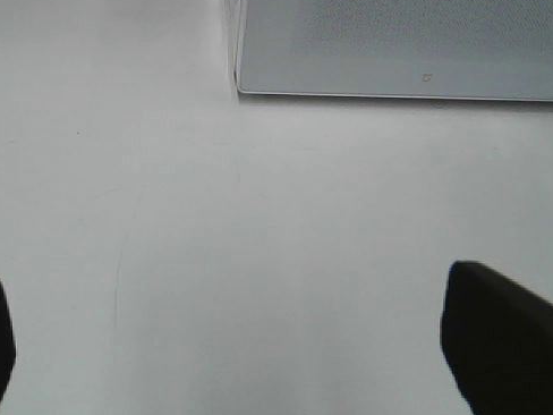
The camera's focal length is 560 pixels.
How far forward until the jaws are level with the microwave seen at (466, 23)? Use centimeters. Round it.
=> 39 centimeters
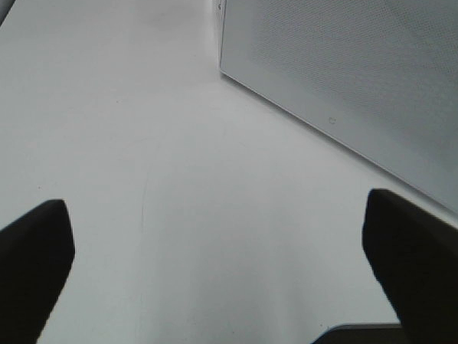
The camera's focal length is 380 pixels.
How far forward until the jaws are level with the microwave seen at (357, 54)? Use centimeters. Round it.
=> 26 centimeters
